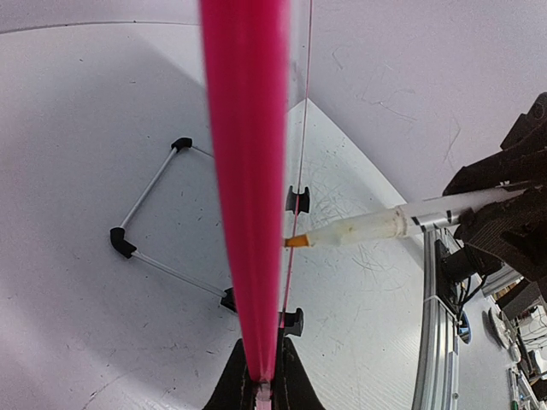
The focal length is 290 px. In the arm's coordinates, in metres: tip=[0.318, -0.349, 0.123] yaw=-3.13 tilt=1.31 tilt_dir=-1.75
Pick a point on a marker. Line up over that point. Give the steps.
Marker: at (407, 219)
Spot straight below the gripper: (167, 382)
Gap right in the picture ≈ 0.011 m
Gap up in the picture ≈ 0.022 m
Picture right, in the arm's axes = (cos(yaw), sin(yaw)) = (cos(-3.13), sin(-3.13)) = (-1.000, -0.012)
Picture up, in the arm's axes = (-sin(yaw), cos(yaw)) = (0.012, -1.000)
Move = gap right * picture right + gap up * picture up = 0.011 * (-1.000, -0.012) + 0.022 * (0.012, -1.000) = (-0.011, -0.022) m
Goal = tip + move = (0.318, -0.349) + (-0.011, -0.022) = (0.307, -0.371) m
Length of the move = sqrt((-0.011)^2 + (-0.022)^2) = 0.025 m
Lined up before moving (within 0.02 m)? 0.025 >= 0.02, so no
